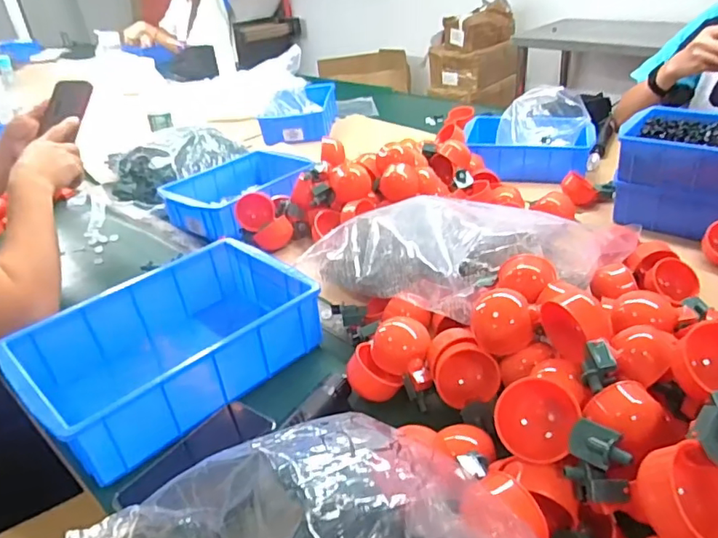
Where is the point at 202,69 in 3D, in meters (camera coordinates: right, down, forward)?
(-0.521, -0.670, 1.877)

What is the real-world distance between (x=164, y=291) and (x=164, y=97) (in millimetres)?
1054

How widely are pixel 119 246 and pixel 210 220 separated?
0.168 meters

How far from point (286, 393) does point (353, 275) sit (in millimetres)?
167

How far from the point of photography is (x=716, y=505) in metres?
0.340

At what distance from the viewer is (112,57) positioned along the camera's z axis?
74.83 inches

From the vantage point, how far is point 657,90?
3.428ft

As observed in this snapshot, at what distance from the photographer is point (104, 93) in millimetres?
1603

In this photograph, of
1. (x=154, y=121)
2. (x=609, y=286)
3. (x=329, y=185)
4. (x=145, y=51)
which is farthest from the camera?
(x=145, y=51)

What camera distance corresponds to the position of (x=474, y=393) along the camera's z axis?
0.549m

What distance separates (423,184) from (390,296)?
0.318 metres

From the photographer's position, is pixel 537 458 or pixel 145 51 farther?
pixel 145 51

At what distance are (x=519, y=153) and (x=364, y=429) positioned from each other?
779 mm

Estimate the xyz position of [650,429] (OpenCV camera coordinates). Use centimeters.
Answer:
(21.8, 12.0, 39.1)

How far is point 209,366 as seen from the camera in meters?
0.578

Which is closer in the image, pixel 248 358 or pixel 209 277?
pixel 248 358

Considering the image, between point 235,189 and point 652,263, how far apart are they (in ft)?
2.540

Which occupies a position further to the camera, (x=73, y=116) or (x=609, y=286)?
(x=73, y=116)

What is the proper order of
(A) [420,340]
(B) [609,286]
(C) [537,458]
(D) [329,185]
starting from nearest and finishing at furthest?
(C) [537,458] → (A) [420,340] → (B) [609,286] → (D) [329,185]

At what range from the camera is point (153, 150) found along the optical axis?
3.744 ft

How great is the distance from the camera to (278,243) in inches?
35.41

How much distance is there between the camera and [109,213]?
3.514 feet

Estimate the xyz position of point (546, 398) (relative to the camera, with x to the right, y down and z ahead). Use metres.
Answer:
(0.147, 0.101, 0.416)
